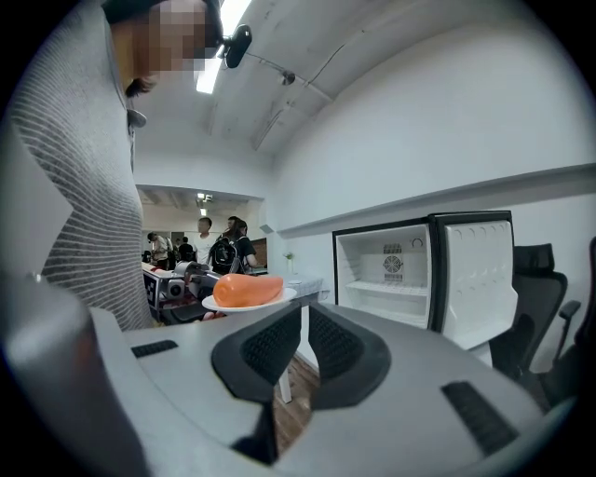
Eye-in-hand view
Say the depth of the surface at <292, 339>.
9 centimeters
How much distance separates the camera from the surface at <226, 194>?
222 centimeters
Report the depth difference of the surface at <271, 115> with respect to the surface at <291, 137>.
-35 centimeters
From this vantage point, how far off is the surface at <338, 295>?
61 centimeters
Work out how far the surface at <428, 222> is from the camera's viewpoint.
34 centimeters
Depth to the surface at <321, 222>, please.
169 centimeters
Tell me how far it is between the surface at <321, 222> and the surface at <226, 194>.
172 centimeters
